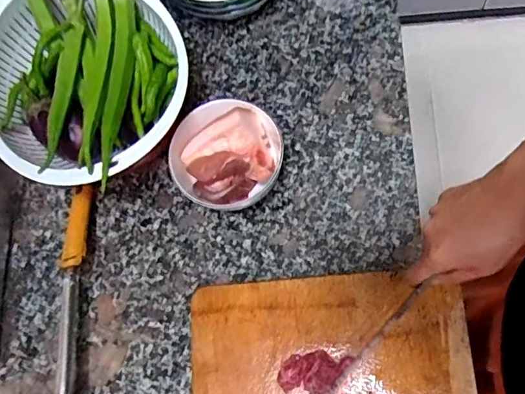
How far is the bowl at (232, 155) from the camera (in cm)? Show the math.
Edge pixels: (168, 155), (283, 155)
Physical size ~ 13.3 cm
Apparent size = 283 - 168 = 115 px
Focal length ~ 470 px
Distance from the camera = focal length * physical size / apparent size = 470 * 13.3 / 115 = 54.4 cm
